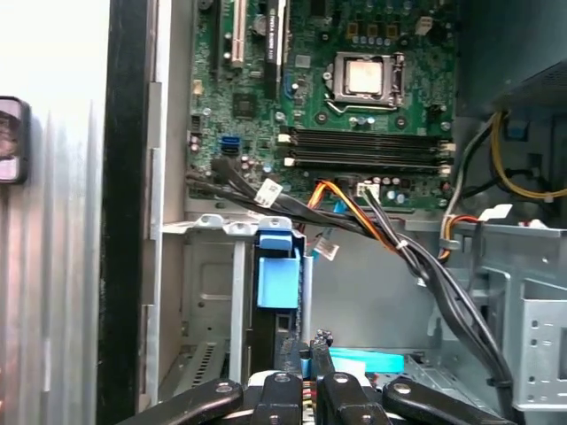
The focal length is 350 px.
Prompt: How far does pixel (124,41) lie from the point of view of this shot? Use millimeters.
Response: 160 millimeters.

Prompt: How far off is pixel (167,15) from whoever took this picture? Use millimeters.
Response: 168 millimeters.

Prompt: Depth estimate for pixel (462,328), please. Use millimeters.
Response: 225 millimeters.

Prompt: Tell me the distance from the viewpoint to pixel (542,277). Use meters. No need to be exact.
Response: 0.22 meters.

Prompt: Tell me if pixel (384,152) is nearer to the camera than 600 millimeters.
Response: Yes.

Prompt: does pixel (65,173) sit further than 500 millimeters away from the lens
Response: No.

